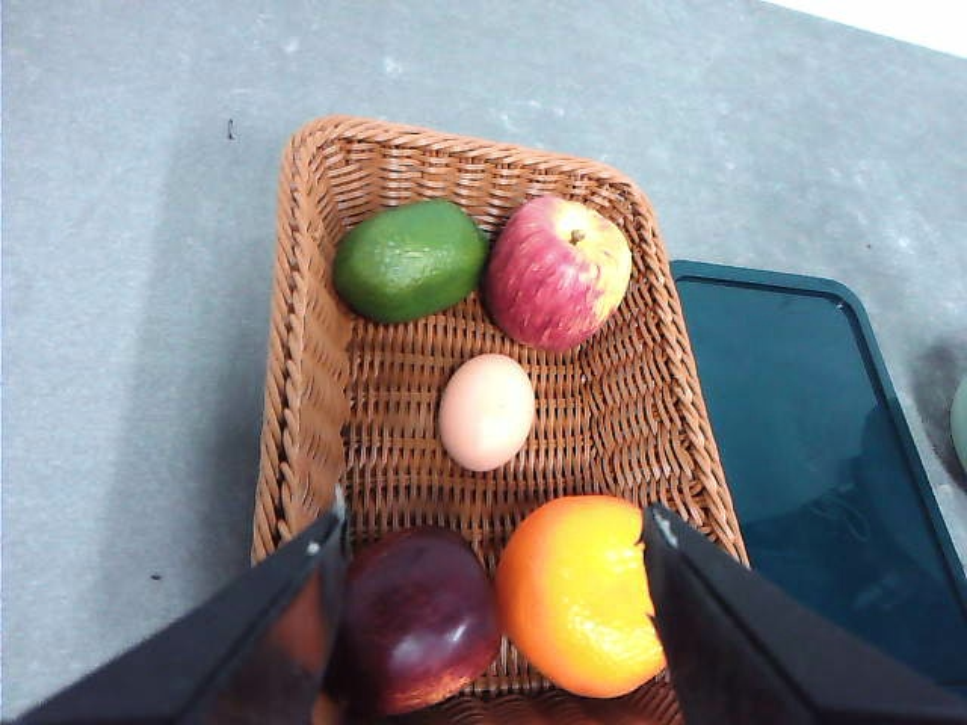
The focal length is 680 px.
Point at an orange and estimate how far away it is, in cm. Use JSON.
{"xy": [571, 582], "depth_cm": 26.0}
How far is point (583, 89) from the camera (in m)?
0.525
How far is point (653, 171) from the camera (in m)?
0.502
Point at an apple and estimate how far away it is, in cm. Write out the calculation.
Location: (559, 271)
Opposite edges: (523, 341), (589, 209)
Size in pixels = √((589 − 523)² + (341 − 209)²) = 148 px
Actual size ≈ 7.5 cm
Distance from the camera = focal length × actual size ÷ size in pixels = 680 × 7.5 ÷ 148 = 34.5 cm
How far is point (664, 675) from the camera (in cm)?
30.0
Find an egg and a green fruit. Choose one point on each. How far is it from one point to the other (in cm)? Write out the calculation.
Egg: at (488, 396), depth ≈ 31.2 cm
Green fruit: at (414, 257), depth ≈ 31.7 cm
Offset in the image plane ≈ 7.3 cm
Depth offset = 31.7 − 31.2 = 0.5 cm
Distance = √(offset in the image plane² + depth offset²) = √(7.3² + 0.5²) = 7.3 cm
